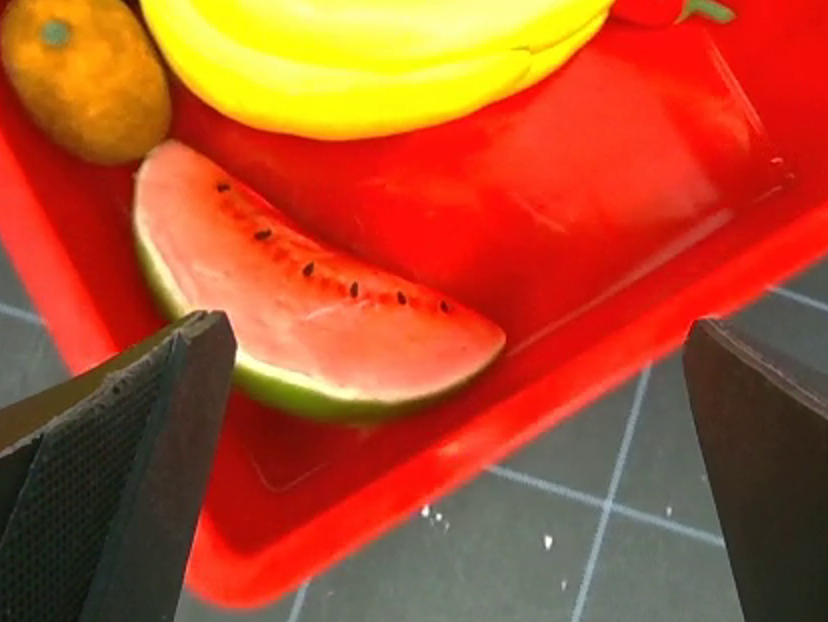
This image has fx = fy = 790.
If the gripper is at the image centre, which way, right or left, must it move in the image to reach the red plastic tray located at x=627, y=201?
Right.
Would rotating the camera to the left push the red plastic tray located at x=627, y=201 further from the centre of view?
Yes.
